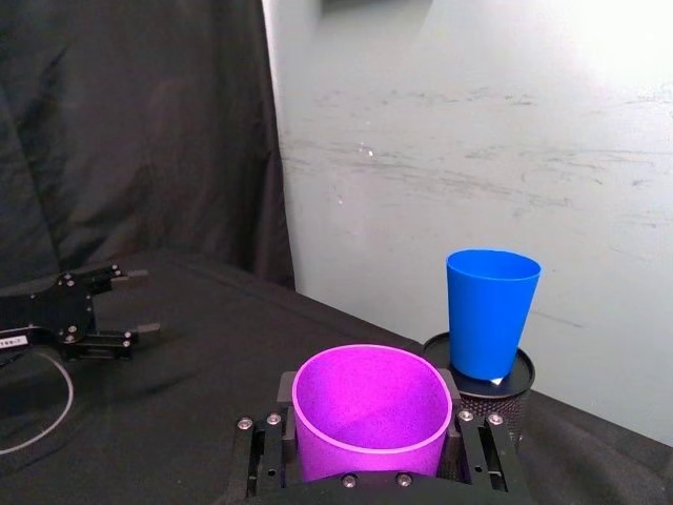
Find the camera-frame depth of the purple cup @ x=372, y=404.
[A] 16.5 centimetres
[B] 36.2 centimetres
A
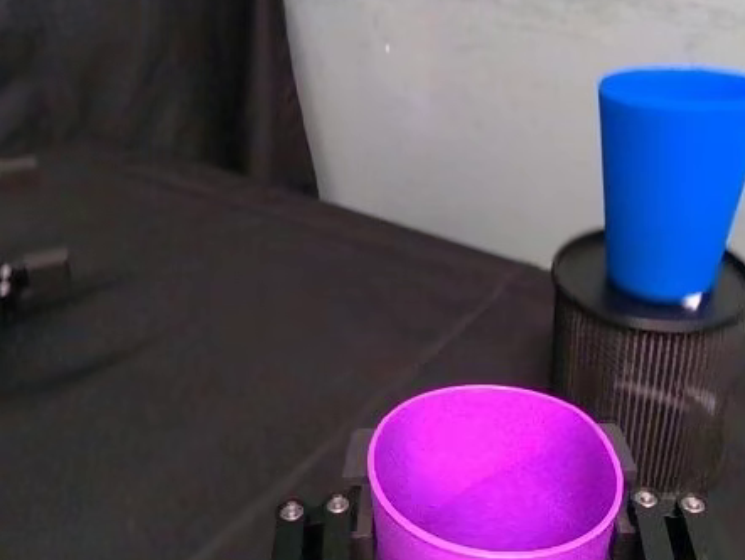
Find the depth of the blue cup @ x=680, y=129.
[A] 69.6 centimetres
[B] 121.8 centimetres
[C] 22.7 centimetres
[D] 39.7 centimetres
C
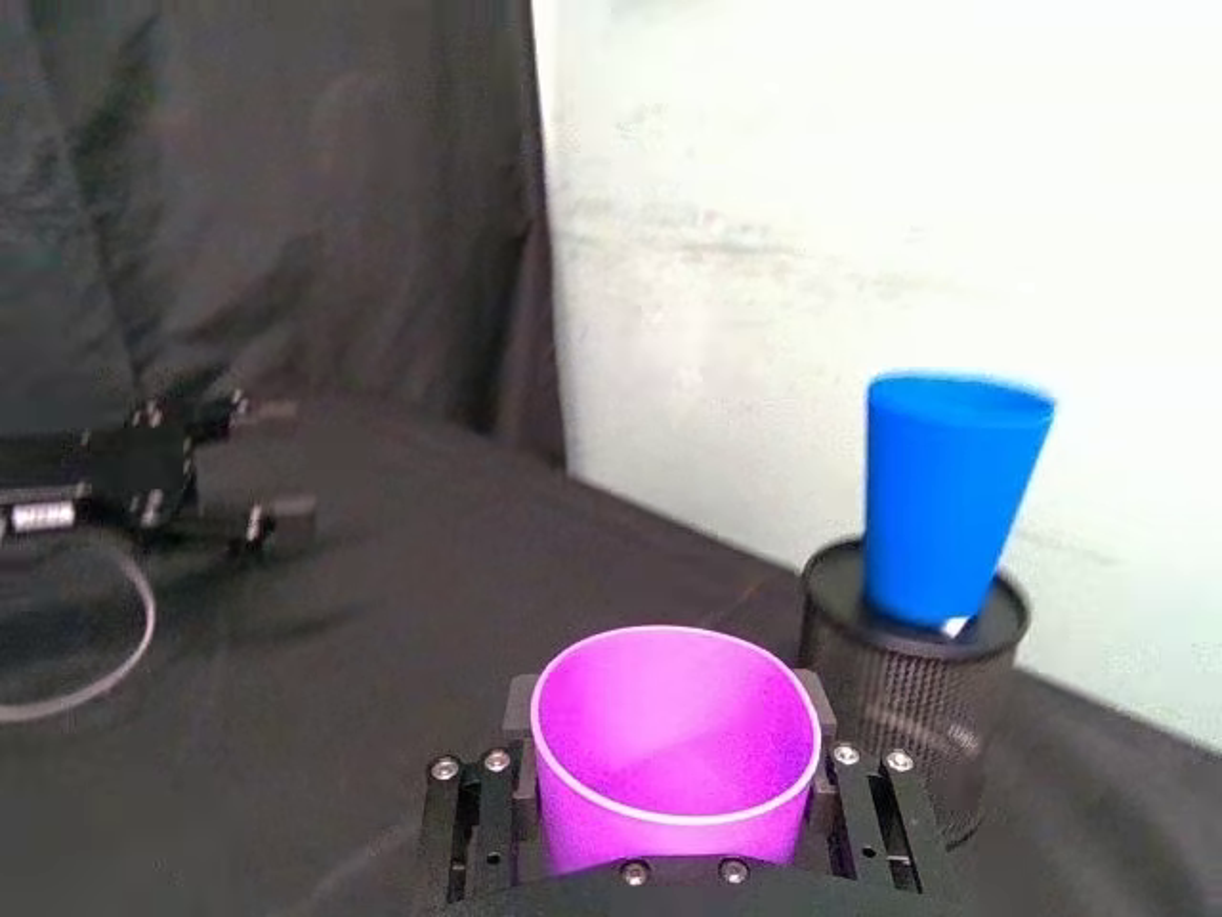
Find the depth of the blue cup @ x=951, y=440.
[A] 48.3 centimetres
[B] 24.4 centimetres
B
